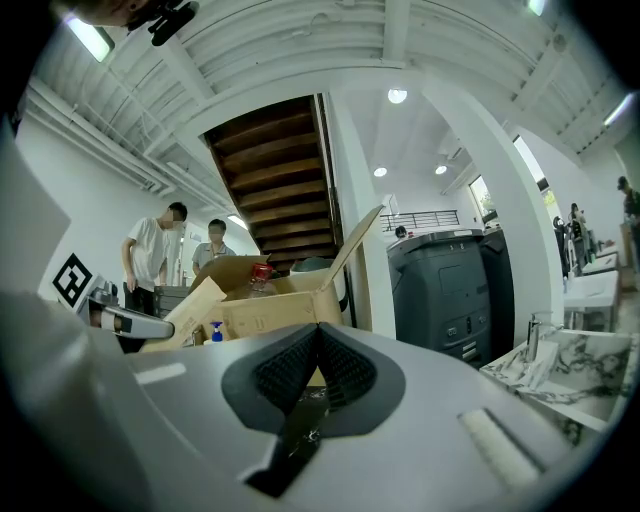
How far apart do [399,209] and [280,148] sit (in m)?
5.245

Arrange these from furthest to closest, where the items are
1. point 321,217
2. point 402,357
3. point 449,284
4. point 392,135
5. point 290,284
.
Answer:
point 392,135
point 321,217
point 290,284
point 449,284
point 402,357

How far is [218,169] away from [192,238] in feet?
5.029

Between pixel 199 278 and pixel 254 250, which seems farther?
pixel 254 250

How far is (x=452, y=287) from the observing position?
58.3cm

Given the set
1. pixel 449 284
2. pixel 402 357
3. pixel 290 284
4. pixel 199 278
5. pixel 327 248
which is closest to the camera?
pixel 402 357

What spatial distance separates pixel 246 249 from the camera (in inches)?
140.39

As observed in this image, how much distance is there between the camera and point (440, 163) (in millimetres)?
4313

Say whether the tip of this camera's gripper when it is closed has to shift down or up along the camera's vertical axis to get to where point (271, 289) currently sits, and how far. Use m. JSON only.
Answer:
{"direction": "down", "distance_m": 0.138}

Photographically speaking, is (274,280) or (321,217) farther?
(321,217)

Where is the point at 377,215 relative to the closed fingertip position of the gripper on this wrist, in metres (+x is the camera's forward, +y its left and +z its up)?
(0.231, -0.139, 0.140)

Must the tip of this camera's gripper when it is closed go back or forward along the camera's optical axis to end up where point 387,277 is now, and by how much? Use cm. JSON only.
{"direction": "forward", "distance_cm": 46.2}

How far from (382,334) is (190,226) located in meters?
3.137

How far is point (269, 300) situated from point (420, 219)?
6.468 m

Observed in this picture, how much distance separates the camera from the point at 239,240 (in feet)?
11.372

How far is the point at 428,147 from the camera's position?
3742 millimetres

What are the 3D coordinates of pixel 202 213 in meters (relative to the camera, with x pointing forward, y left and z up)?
(2.489, 2.343, 0.771)

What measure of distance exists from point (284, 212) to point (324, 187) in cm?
63.1

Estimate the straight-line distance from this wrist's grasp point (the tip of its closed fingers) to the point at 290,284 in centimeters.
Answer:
84.8

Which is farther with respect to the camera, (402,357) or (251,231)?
(251,231)

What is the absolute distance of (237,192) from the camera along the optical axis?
5.748ft

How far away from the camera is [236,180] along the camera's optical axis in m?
1.633

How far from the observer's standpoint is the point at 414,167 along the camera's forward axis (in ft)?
15.564

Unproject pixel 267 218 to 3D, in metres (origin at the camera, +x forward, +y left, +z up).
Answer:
(1.973, 0.733, 0.465)

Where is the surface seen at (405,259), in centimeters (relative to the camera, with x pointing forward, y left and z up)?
(72.1, -43.5, -3.6)

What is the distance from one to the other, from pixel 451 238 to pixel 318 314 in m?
0.723

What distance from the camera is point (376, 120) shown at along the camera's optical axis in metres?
3.083
